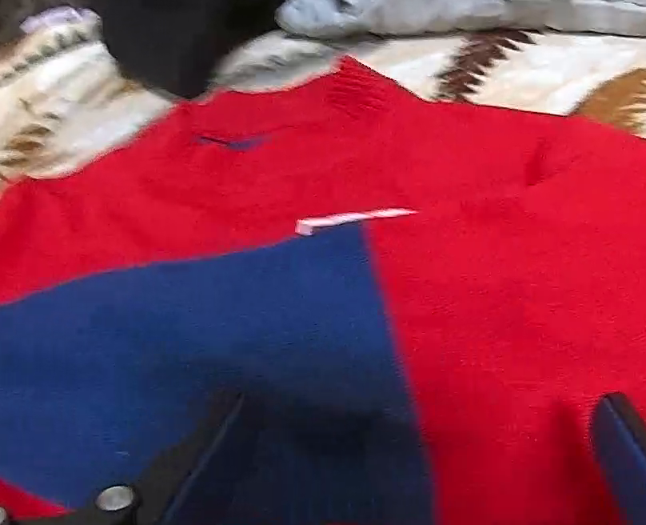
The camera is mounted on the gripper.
Give the depth of point [96, 514] relative to the camera. Use mm. Digits only. 71
What's the z-distance of point [184, 146] from the camera? Use mm. Digits only. 259
I want to know how far point [28, 245] is from the camera. Use mm. Digits only. 240
What's the depth of point [285, 317] in this frame? Use mm. Digits only. 168
How far off is point [494, 158] from whoever took this picture? Use mm. Digits only. 203
Is point [527, 256] farther from the camera than point [515, 458]? yes
